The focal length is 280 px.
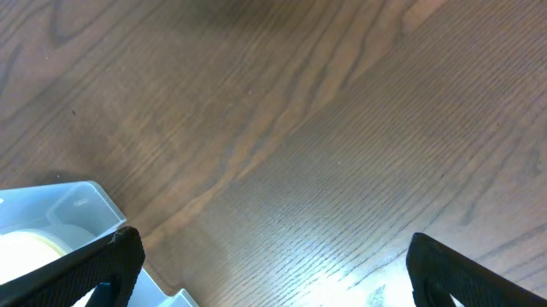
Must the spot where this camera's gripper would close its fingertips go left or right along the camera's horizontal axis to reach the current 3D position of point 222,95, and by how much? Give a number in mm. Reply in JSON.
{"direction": "left", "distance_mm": 50}

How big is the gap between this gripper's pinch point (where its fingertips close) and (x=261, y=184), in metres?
0.20

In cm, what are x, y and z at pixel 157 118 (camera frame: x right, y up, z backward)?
(-12.4, 3.7, -30.3)

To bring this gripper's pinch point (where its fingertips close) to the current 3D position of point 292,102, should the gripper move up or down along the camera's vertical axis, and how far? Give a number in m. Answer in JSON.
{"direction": "up", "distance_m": 0.085}

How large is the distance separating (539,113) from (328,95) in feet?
0.63

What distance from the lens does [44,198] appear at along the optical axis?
29.5cm

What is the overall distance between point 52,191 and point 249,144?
0.22m

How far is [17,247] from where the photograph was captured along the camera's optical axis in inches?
10.19

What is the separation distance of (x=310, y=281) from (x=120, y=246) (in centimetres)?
25.2

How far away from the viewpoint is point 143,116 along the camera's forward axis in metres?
0.30

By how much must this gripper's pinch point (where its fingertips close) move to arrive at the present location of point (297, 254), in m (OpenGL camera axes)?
(0.028, -0.074, -0.200)

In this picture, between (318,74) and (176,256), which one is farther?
(176,256)

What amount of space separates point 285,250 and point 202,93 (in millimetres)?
189

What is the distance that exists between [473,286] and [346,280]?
253 millimetres

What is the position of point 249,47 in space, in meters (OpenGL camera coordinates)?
(-0.021, 0.107, -0.282)

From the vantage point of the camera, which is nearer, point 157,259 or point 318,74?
point 318,74

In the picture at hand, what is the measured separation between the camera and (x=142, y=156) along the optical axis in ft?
1.01

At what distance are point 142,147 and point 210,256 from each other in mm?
144

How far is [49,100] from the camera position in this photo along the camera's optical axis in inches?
12.56

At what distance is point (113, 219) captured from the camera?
31.4 cm

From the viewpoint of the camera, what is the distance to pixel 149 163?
309mm

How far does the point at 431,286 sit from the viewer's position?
0.08 m

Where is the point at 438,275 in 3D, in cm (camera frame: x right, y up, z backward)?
(4.6, -3.4, -7.6)

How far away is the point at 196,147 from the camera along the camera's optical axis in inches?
11.79

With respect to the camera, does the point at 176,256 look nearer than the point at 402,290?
No
